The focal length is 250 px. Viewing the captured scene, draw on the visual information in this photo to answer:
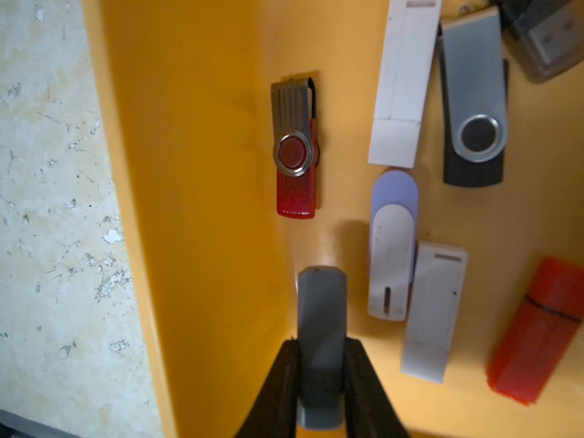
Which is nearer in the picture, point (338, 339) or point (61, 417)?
point (338, 339)

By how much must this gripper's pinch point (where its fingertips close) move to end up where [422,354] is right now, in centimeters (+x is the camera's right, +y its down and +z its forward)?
(4.4, 0.4, 0.7)

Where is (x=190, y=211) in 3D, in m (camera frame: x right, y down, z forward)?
(-0.031, -0.002, 0.077)

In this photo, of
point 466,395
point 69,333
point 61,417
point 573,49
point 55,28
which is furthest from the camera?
point 61,417

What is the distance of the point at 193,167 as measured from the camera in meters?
0.079

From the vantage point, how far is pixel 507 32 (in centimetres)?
7.8

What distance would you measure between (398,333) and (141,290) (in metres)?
0.104

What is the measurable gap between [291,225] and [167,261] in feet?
0.197

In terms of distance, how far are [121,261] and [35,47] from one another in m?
0.131

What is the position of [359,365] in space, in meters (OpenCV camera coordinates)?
(0.022, 0.043, 0.076)

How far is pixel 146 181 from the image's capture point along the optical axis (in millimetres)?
65

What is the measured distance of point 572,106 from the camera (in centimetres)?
7.7

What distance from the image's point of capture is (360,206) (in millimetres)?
107

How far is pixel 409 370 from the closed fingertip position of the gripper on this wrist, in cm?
4.3

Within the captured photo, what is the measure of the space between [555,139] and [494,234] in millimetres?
36

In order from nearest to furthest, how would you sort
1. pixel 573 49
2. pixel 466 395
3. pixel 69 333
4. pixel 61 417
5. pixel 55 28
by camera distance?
pixel 573 49
pixel 466 395
pixel 55 28
pixel 69 333
pixel 61 417

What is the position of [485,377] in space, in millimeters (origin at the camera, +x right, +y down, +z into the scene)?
(84, 64, 102)

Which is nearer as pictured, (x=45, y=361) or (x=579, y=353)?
(x=579, y=353)

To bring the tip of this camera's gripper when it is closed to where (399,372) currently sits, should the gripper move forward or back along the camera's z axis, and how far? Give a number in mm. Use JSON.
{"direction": "forward", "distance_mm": 20}

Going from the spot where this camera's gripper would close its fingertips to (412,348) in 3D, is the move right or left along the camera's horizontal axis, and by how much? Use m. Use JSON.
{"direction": "right", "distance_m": 0.040}

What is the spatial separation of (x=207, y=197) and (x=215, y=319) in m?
0.039

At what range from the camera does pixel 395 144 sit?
9.3 centimetres

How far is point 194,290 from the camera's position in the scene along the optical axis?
0.257ft

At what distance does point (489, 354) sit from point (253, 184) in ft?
0.399

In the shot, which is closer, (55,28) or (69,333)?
(55,28)

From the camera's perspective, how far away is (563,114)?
0.256 ft

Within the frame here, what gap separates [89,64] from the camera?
5.82 inches
